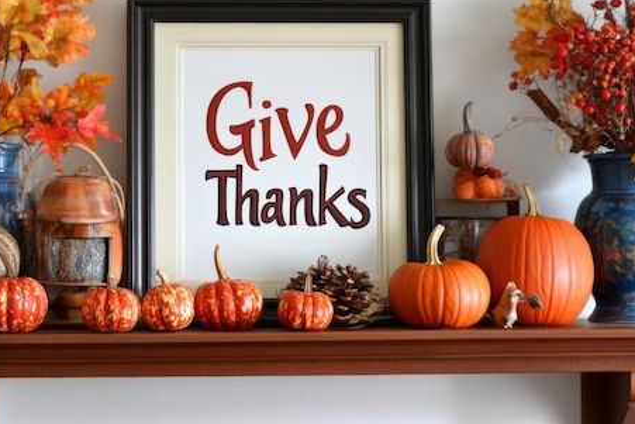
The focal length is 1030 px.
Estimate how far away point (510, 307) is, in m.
1.59
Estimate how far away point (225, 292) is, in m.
1.60
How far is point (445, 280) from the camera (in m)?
1.60
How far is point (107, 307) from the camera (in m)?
1.57
